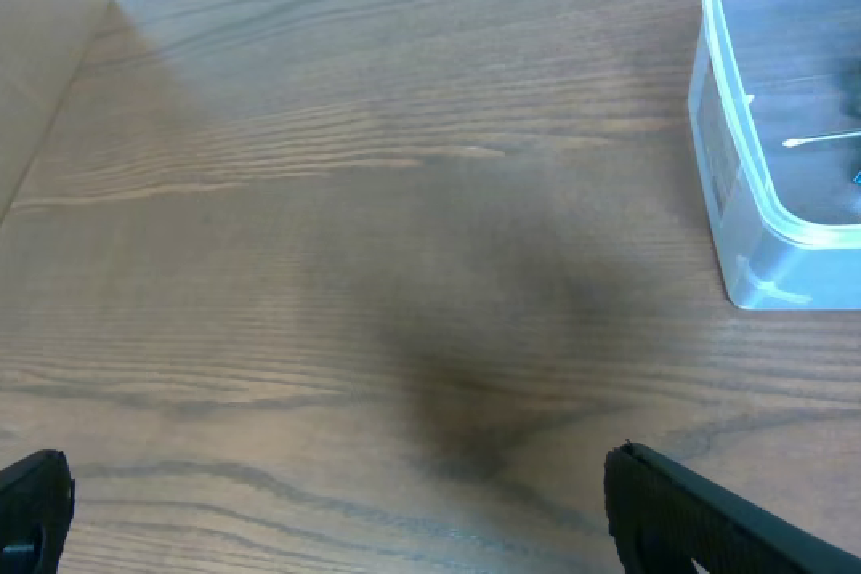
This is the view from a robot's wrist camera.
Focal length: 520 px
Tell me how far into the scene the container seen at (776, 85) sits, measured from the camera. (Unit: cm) 33.6 centimeters
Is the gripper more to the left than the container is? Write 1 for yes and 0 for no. 1
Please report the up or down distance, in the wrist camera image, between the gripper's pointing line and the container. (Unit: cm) up 4.2 centimeters
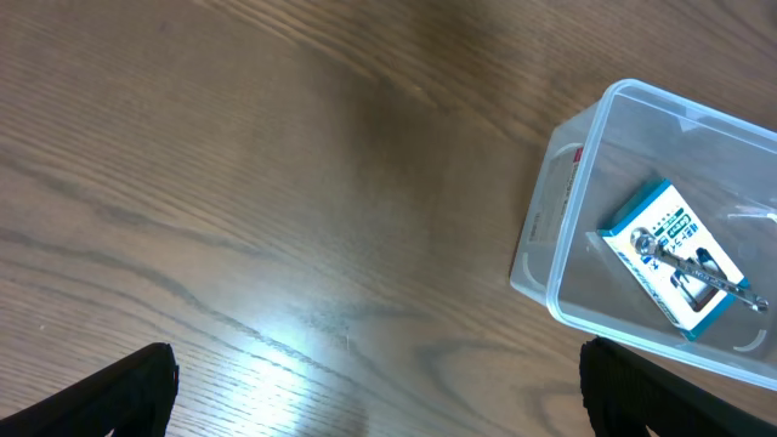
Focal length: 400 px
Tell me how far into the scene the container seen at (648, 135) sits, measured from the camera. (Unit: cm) 36.8 centimeters
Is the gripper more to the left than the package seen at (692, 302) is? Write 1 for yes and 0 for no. 1
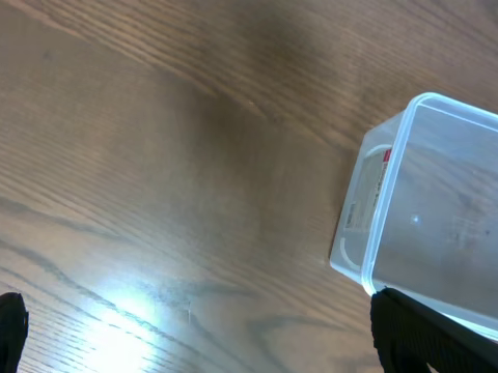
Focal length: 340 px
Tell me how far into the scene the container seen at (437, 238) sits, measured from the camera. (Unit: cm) 38.4 centimeters
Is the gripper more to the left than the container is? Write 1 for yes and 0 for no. 1
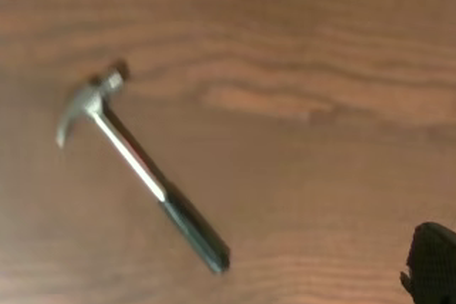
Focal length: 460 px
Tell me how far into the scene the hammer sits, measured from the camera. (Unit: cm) 34.5 centimeters
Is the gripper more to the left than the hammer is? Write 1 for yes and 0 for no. 0
